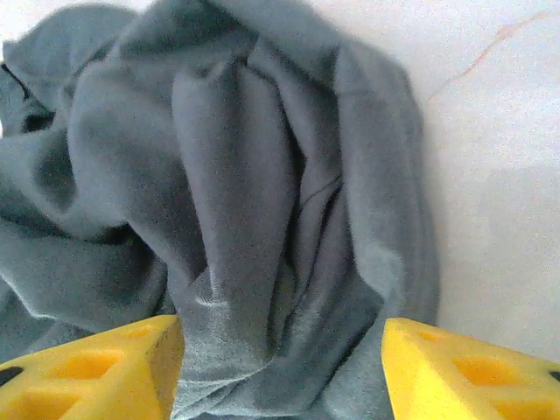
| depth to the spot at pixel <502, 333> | 10.7 cm |
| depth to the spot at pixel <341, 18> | 13.6 cm |
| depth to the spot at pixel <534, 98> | 10.2 cm |
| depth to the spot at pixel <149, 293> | 13.5 cm |
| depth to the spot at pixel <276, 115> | 11.7 cm |
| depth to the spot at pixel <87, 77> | 13.8 cm |
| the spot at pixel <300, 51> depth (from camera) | 10.7 cm |
